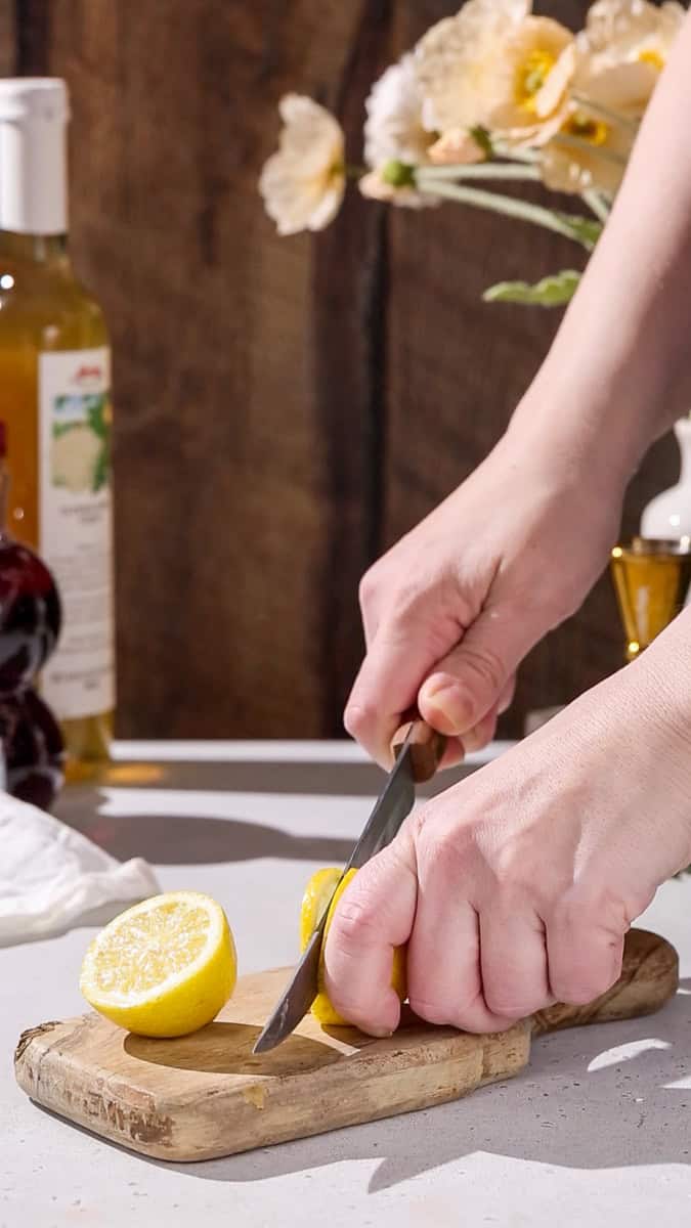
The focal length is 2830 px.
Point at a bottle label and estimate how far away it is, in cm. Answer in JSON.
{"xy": [79, 528], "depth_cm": 130.6}
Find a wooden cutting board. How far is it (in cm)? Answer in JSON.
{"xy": [291, 1077], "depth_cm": 90.6}
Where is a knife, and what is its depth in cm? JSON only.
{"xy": [373, 837], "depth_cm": 102.5}
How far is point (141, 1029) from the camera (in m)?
0.93
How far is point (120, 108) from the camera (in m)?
1.56
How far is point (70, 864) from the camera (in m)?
1.11
